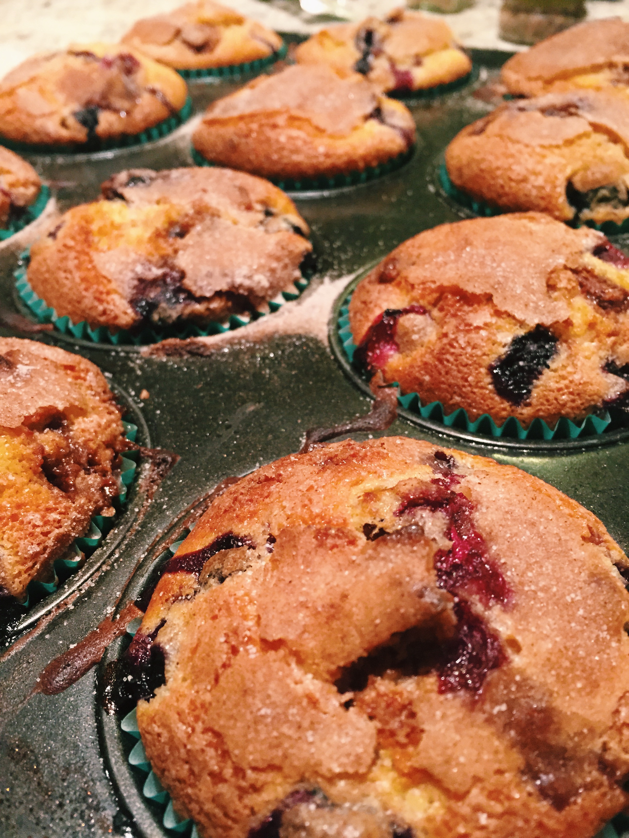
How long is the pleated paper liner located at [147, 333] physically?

0.067m

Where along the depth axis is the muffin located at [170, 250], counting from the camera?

0.236m

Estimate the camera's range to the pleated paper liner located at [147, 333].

0.232m

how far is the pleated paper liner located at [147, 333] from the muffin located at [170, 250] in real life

0.022m

